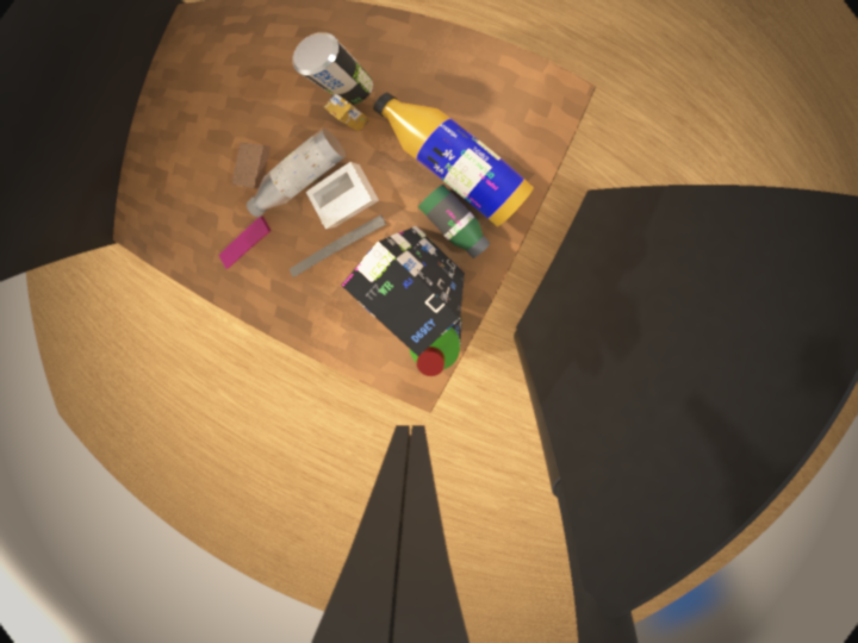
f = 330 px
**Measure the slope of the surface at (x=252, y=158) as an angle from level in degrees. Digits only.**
0

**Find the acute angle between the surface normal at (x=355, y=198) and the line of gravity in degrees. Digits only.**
0

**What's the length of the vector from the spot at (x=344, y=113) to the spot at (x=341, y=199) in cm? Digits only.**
11

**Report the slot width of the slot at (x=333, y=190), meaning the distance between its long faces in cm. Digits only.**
2

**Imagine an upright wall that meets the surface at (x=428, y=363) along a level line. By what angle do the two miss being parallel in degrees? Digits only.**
90

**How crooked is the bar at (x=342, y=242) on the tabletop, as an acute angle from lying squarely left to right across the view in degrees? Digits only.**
26

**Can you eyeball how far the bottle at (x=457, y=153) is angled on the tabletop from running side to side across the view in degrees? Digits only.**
40

